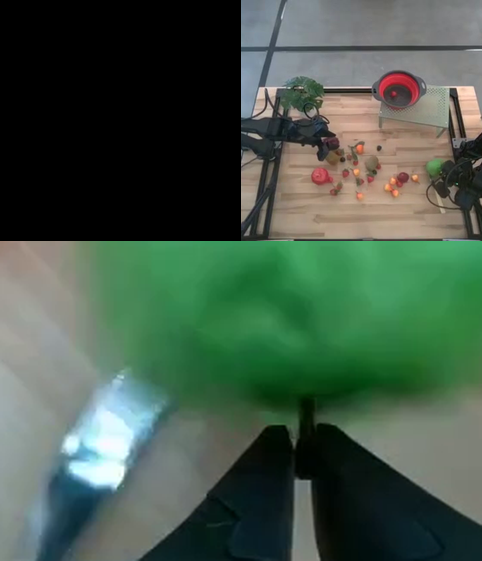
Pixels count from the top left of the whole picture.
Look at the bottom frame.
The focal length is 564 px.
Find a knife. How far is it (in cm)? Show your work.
Location: (93, 458)
Edge pixels: (59, 454), (115, 491)
Apparent size = sqrt((115 - 59)^2 + (491 - 454)^2) = 67 px
Physical size ≈ 1.7 cm
Depth = focal length * physical size / apparent size = 564 * 1.7 / 67 = 14.3 cm
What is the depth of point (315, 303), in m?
0.101
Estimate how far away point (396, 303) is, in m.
0.105
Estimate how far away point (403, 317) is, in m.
0.106
